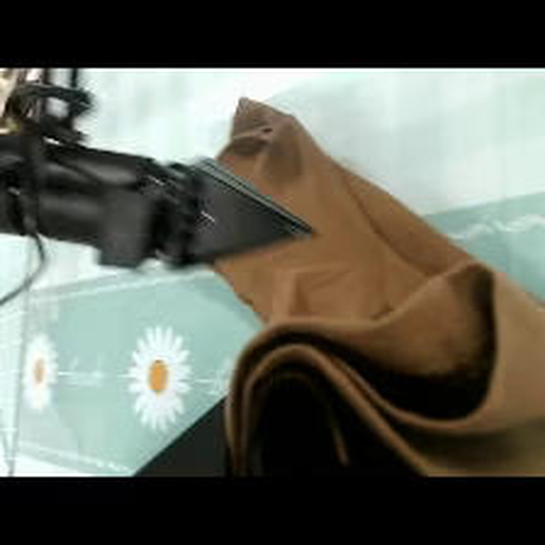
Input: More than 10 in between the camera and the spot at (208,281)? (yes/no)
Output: yes
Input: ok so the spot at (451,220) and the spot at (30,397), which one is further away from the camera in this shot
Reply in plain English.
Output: When the spot at (451,220) and the spot at (30,397) are compared by camera distance, the farther is the spot at (30,397).
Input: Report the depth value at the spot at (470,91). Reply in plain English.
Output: The camera depth at the spot at (470,91) is 16.1 in.
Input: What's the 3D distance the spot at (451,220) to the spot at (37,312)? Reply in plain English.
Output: The distance separating the spot at (451,220) and the spot at (37,312) is roughly 27.2 in.
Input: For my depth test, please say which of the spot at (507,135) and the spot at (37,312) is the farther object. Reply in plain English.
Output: Comparing how far the spot at (507,135) and the spot at (37,312) are from the camera, the farther is the spot at (37,312).
